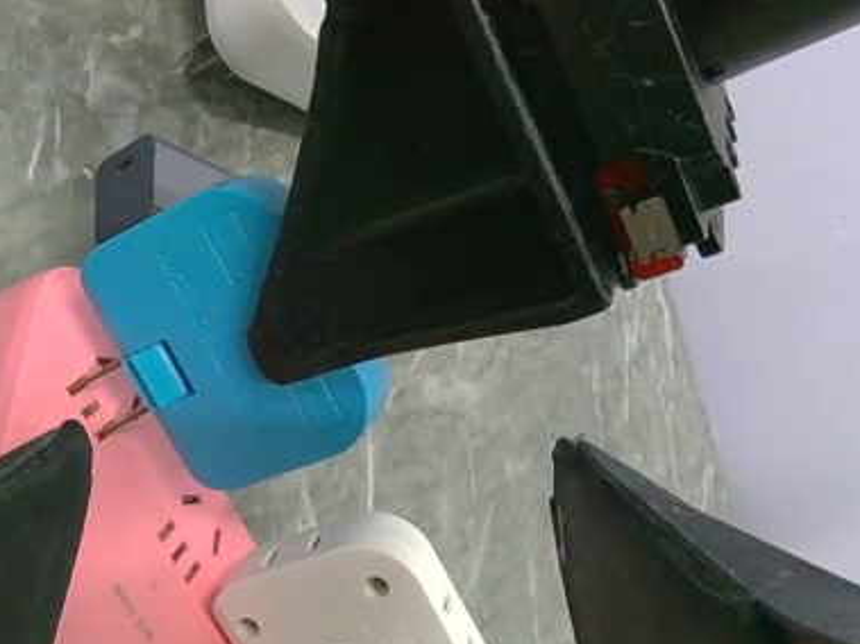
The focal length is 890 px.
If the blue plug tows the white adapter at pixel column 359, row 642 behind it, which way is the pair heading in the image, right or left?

left

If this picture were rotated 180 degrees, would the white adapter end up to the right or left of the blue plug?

left

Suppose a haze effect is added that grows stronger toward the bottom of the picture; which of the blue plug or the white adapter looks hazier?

the white adapter

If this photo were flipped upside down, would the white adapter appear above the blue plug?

yes

